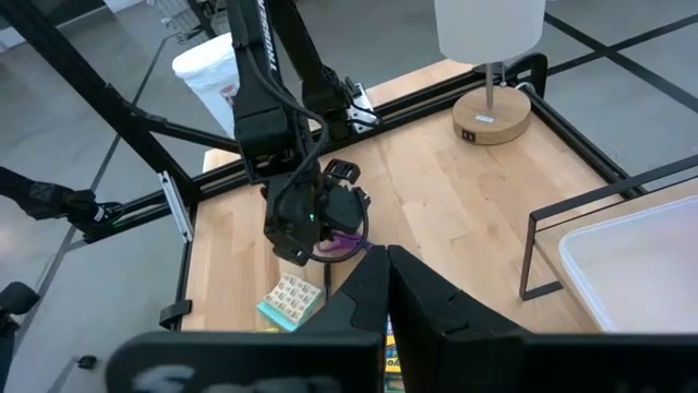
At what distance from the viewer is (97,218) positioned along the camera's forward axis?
78.1 centimetres

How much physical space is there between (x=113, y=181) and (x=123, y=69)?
7.525 ft

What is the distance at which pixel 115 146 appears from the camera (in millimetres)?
2893

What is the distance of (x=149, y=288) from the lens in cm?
178.0

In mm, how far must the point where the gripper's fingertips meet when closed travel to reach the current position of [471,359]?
62

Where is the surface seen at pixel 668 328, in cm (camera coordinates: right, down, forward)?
(24.3, 9.9, 26.7)

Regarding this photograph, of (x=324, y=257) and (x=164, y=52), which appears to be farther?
(x=164, y=52)

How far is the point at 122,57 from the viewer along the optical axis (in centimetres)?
438.1

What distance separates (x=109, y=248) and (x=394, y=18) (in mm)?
2772

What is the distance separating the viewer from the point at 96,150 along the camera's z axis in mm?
2958

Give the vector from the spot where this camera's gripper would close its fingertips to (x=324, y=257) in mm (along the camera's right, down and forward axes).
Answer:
(-52, 75, 457)

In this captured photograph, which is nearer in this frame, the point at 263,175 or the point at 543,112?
the point at 263,175

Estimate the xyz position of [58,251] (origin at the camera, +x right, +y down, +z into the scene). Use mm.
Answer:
(-1863, 337, 2225)

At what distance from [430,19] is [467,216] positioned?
2742 mm

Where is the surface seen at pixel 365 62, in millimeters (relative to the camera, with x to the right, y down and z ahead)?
(119, -1034, 2680)

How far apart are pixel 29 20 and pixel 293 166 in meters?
0.454

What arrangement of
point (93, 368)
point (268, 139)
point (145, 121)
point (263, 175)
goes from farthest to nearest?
point (93, 368) → point (145, 121) → point (263, 175) → point (268, 139)

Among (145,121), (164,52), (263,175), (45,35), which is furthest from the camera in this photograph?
(164,52)

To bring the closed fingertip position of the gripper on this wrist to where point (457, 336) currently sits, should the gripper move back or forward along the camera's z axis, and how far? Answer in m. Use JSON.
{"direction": "back", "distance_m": 0.054}

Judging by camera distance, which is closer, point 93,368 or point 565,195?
point 565,195

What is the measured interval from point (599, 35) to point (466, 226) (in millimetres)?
2299

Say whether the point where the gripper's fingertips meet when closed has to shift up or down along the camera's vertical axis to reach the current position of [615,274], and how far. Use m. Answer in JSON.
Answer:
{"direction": "down", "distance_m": 0.046}

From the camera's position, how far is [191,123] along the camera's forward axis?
8.845ft

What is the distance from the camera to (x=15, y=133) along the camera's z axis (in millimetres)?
3713

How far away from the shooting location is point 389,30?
2915 millimetres

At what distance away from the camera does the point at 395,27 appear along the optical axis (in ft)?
9.553

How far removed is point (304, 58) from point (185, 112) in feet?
8.605
